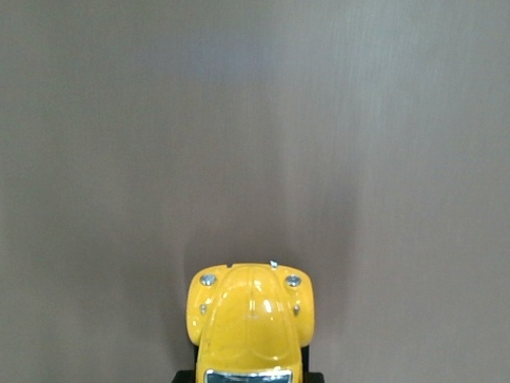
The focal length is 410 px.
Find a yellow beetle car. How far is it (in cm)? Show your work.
Pixel: (249, 310)
Opposite edges: (196, 379), (301, 379)
Size in the image = 301 - 196 = 105 px
Real size ~ 3.5 cm
Distance = focal length * real size / size in the image = 410 * 3.5 / 105 = 13.7 cm
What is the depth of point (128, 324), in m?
0.157
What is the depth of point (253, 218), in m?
0.152
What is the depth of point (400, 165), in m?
0.150
